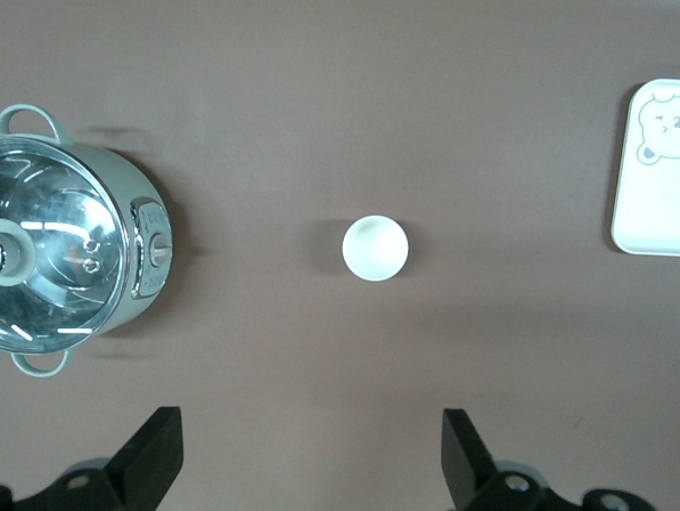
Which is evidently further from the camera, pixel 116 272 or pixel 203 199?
pixel 203 199

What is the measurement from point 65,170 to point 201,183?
159 mm

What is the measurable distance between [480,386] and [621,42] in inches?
19.13

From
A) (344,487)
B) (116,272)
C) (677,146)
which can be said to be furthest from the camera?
(344,487)

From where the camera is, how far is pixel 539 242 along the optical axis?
59.7 centimetres

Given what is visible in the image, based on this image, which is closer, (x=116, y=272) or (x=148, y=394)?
(x=116, y=272)

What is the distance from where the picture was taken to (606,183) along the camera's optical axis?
58.4cm

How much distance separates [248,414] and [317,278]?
0.228 metres

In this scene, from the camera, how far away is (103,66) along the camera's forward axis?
1.919 ft

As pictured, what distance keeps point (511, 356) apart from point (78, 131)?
2.209 feet

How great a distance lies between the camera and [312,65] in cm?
57.7

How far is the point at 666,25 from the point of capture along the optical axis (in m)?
0.558

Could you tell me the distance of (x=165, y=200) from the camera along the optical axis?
23.83 inches

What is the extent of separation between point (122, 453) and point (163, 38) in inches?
23.40

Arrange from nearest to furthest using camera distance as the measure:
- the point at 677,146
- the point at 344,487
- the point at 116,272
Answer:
1. the point at 116,272
2. the point at 677,146
3. the point at 344,487

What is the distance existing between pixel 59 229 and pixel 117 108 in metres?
0.178

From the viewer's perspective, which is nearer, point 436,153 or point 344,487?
point 436,153

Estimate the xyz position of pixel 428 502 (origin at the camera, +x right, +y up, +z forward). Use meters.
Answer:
(0.134, -0.371, 0.651)

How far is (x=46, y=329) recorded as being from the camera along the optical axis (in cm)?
52.0

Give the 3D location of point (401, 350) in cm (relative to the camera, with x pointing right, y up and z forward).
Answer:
(8.7, -13.5, 62.3)

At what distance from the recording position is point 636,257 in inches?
23.44

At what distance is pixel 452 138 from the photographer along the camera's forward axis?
0.584 metres

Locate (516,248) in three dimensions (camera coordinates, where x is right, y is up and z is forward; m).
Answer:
(0.240, 0.010, 0.599)
